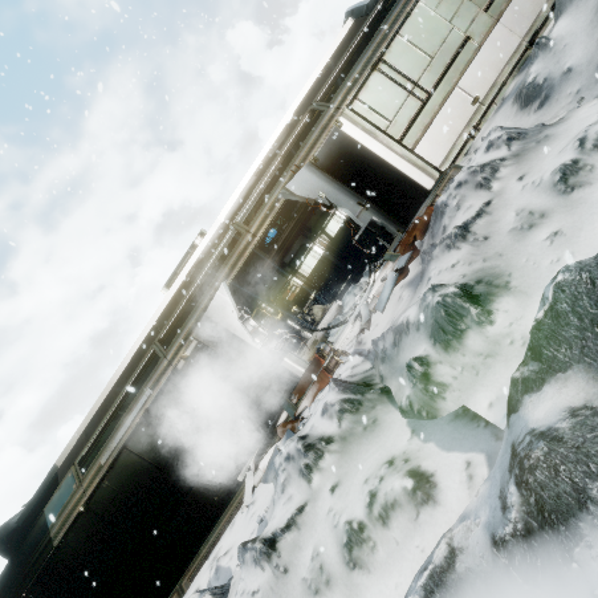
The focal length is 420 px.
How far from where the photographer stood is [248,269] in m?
16.5

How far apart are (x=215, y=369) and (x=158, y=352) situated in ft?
5.50

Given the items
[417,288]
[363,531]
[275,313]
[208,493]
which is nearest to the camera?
[363,531]

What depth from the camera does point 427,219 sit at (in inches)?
317

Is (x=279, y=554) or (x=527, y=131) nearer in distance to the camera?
(x=279, y=554)

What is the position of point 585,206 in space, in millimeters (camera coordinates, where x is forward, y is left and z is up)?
(4646, -3268, 1055)

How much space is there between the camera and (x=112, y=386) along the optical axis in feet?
42.1

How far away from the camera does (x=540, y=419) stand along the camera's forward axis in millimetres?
3209

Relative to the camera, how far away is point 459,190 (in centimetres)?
656

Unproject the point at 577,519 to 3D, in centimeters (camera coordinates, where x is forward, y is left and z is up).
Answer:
(258, -180, -142)

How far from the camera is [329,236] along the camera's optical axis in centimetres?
1814

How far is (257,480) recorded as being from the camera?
28.2 feet

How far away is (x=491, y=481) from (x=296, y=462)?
2.92 meters

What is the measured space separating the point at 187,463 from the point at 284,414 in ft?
8.45

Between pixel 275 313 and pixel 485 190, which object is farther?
pixel 275 313

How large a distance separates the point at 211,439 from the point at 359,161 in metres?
7.24

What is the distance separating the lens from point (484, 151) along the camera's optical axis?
22.1 ft

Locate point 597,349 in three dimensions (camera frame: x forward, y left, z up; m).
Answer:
(3.12, -2.31, -0.39)

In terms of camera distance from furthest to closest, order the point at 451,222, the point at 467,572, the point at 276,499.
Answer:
the point at 451,222
the point at 276,499
the point at 467,572

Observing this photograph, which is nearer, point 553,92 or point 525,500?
point 525,500

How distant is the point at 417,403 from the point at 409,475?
37.9 inches

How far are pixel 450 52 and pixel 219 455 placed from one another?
10646 millimetres

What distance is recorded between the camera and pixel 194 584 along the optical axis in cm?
868
